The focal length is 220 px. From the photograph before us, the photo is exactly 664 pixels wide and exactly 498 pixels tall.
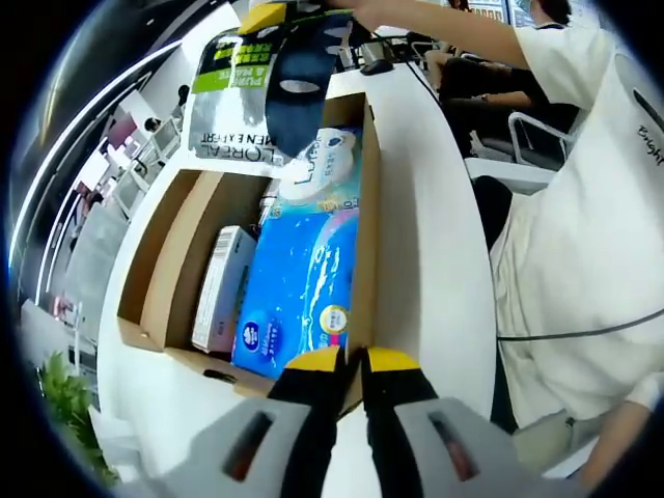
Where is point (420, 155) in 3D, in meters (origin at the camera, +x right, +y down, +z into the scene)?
(0.096, -0.129, 0.260)

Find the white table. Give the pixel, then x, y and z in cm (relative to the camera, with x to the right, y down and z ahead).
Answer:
(431, 259), at (7.7, 0.7, 19.4)

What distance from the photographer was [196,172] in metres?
0.29

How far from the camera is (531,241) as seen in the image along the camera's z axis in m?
0.21

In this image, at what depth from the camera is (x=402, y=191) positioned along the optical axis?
23.9 cm

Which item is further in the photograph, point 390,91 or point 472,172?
point 390,91

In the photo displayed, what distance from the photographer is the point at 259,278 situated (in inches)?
6.31

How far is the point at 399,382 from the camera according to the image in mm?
74

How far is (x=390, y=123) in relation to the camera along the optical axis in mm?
311

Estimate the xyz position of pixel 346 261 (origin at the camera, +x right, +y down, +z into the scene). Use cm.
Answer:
(-0.2, 0.7, 14.7)

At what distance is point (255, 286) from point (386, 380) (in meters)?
0.12

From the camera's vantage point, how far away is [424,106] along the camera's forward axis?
1.048 ft

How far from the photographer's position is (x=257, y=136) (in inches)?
4.10

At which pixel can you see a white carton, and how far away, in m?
[221,288], 0.160 m

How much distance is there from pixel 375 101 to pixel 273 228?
36.4 cm

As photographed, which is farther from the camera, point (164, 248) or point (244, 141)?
point (164, 248)

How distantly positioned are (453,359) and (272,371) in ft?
0.46

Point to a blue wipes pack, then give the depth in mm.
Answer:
(301, 281), 148 mm

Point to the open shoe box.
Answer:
(365, 206)

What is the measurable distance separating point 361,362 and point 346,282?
0.05 metres

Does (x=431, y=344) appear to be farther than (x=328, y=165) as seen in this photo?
No

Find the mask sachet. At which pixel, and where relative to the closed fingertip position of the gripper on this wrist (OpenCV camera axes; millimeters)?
[257,88], offset (-53, -150, -28)
